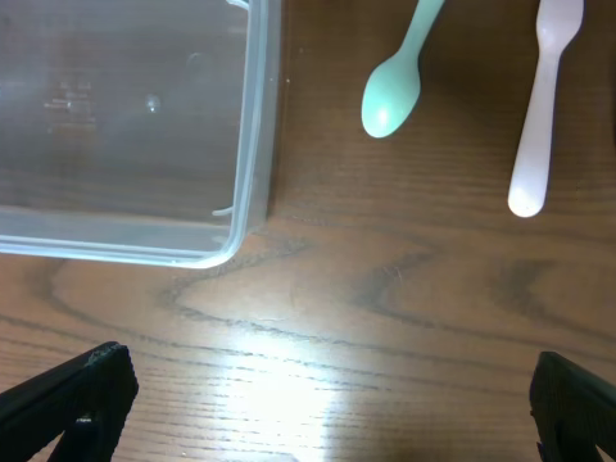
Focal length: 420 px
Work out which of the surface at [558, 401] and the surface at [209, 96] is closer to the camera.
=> It looks like the surface at [558, 401] is nearer.
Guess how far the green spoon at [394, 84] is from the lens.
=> Around 25.7 centimetres.
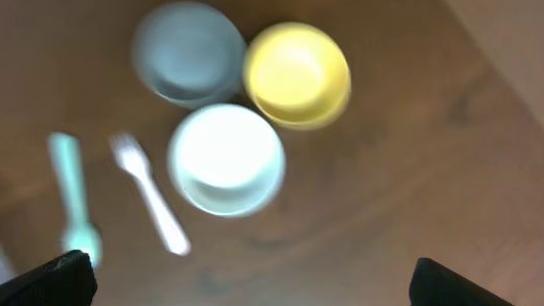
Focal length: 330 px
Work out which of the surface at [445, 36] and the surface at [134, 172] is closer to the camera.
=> It looks like the surface at [134, 172] is nearer.
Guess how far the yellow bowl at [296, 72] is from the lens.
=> Around 42.8 centimetres.
